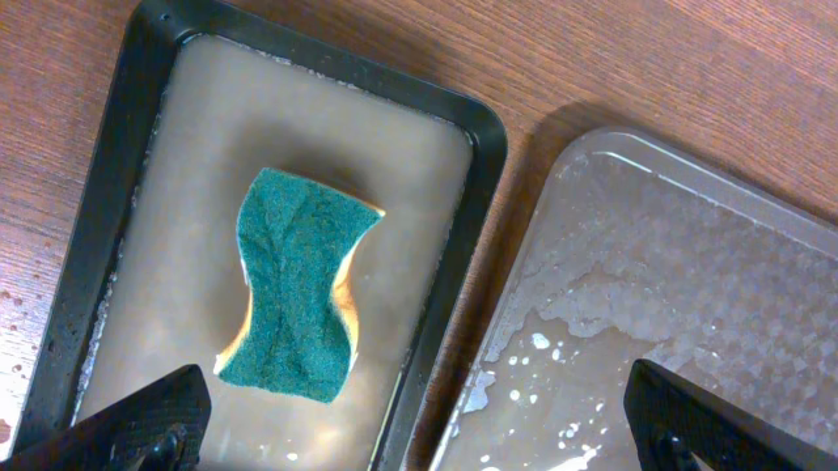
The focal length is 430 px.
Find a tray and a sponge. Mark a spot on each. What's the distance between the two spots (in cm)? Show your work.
Tray: pixel (173, 26), depth ≈ 20.9 cm
Sponge: pixel (304, 223), depth ≈ 21.9 cm
Gap in the image plane ≈ 11.6 cm
Depth gap = 21.9 - 20.9 = 1.0 cm
Distance = sqrt(gap in the image plane^2 + depth gap^2) = sqrt(11.6^2 + 1.0^2) = 11.6 cm
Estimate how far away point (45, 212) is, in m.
0.23
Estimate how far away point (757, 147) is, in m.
0.30
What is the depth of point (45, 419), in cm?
21.9
